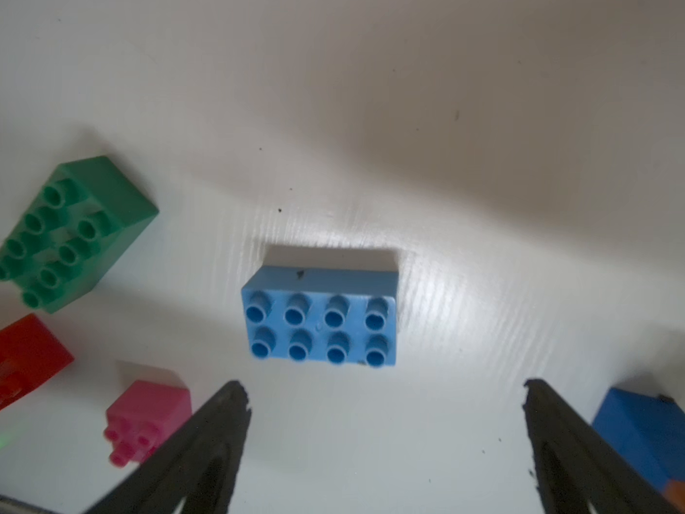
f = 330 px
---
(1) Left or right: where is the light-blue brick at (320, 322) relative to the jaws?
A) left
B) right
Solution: A) left
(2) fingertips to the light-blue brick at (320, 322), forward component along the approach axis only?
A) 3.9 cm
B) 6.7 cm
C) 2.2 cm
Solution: A) 3.9 cm
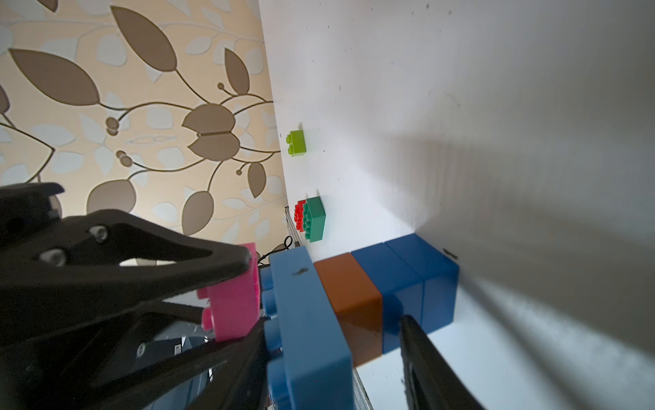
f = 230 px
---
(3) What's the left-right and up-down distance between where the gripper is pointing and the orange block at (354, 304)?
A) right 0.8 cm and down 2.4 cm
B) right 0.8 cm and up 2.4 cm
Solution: B) right 0.8 cm and up 2.4 cm
